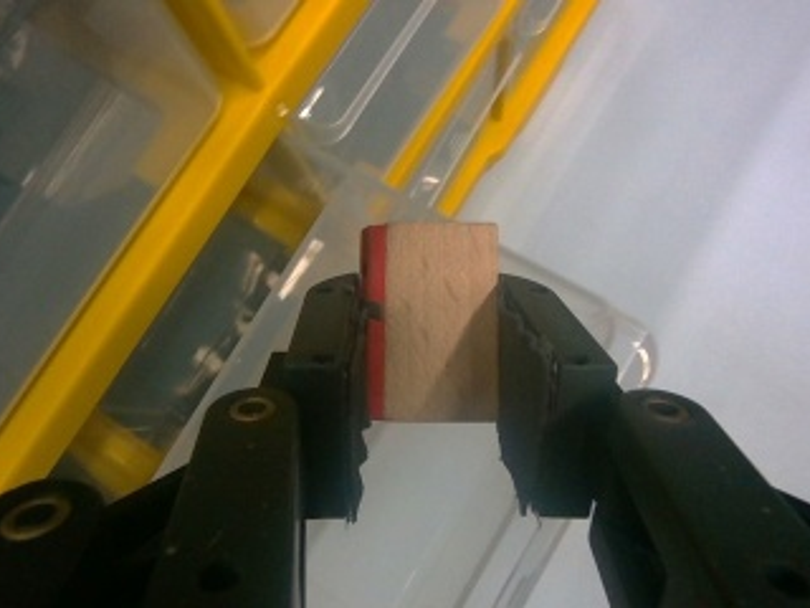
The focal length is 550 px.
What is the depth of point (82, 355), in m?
0.121
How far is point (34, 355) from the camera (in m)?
0.122
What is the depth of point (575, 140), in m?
0.326
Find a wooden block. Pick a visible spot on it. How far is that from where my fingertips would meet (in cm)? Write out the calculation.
Where the fingertips would meet: pixel (421, 340), depth ≈ 11.4 cm
Wooden block: pixel (429, 264), depth ≈ 8.5 cm
Forward = object depth - fingertip depth = 8.5 - 11.4 = -2.9 cm
Right of the fingertips ≈ -0.1 cm
Down from the fingertips ≈ -1.4 cm
Total distance = √(forward² + right² + down²) = √((-2.9)² + (-0.1)² + (-1.4)²) = 3.2 cm
